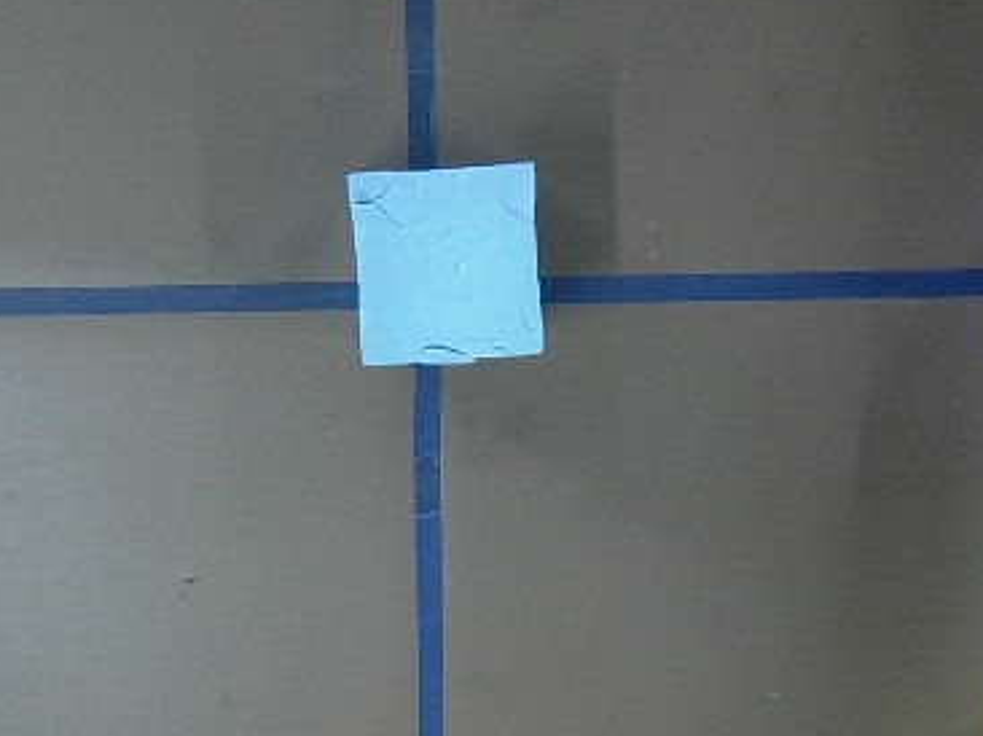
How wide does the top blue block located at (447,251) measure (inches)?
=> about 2 inches
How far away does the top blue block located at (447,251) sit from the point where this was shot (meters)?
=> about 0.39 meters
